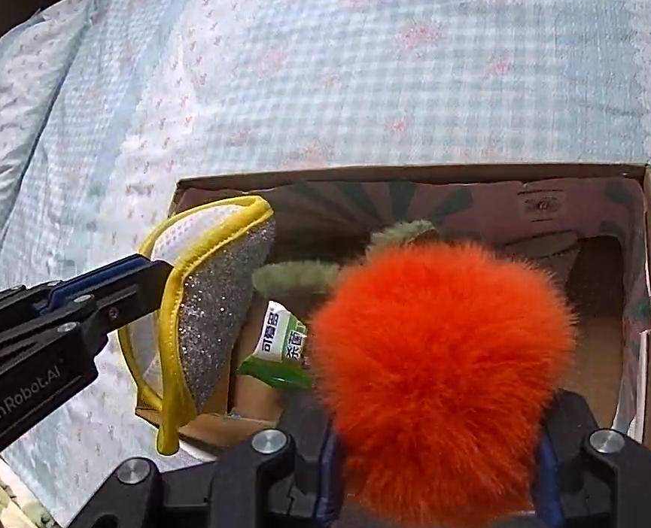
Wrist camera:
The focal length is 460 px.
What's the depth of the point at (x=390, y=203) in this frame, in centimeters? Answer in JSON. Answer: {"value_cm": 28.4}
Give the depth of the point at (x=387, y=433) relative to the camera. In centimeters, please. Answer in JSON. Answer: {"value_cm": 8.4}
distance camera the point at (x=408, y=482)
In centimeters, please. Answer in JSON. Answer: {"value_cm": 8.1}
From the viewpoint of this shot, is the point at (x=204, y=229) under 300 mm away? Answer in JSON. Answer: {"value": true}
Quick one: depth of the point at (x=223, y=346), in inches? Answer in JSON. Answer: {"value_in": 7.8}
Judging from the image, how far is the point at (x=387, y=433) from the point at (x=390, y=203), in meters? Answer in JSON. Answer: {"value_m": 0.214}
